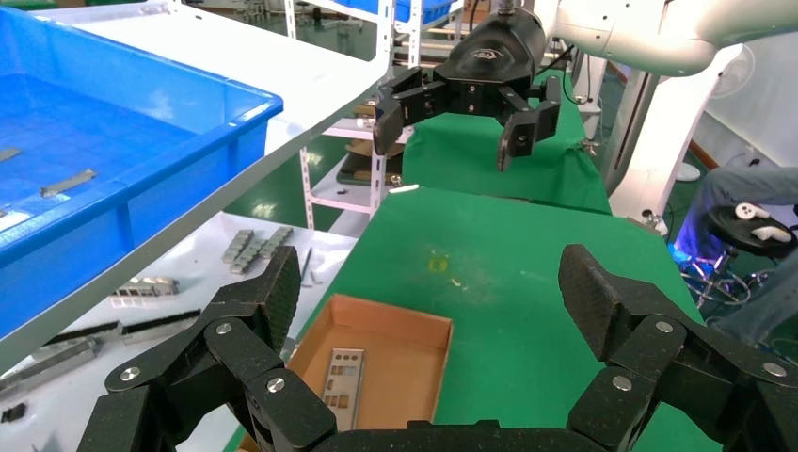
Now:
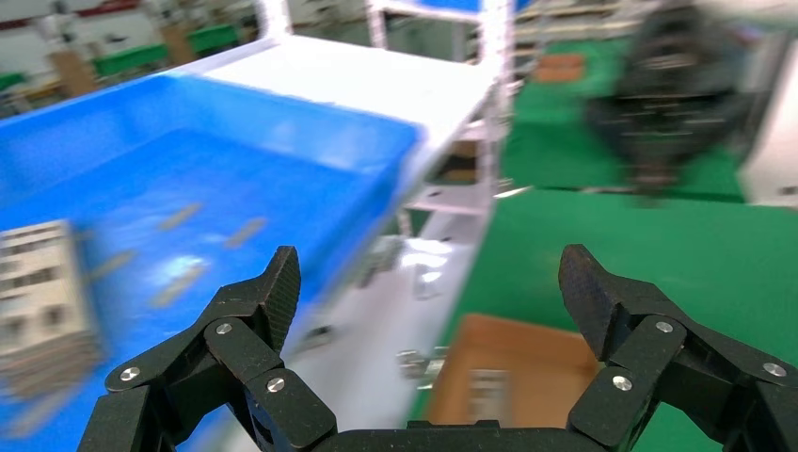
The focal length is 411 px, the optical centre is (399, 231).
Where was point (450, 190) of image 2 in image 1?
[355, 189]
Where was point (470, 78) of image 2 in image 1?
[360, 72]
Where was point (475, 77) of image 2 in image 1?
[364, 71]
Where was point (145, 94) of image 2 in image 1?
out of view
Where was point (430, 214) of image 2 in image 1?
[340, 213]
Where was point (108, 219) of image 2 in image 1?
out of view
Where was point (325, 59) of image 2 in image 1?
[215, 33]
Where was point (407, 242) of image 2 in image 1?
[304, 232]
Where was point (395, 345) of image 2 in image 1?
hidden
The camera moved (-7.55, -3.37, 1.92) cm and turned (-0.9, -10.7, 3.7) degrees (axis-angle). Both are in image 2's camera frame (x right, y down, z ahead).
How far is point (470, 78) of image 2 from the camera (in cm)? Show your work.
Same point in image 1: (360, 72)
Lens distortion: small
With the camera's turn undone = (360, 72) rotated by (0.9, 10.7, -3.7) degrees = (426, 65)
Shift in x = 426 - 470 = -44 px
Pixels from centre = 426 - 399 = 27 px
Depth = (focal length × move right - pixels from centre × move ahead) / shift = (411 × (-7.55) - 27 × 1.92) / (-44) = (-3103.05 - 51.84) / (-44) = -3154.89 / (-44) = 71.7 cm
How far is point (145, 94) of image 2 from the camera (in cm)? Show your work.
Same point in image 1: out of view, so can't triangulate
Depth by eye ≈ 49.1 cm
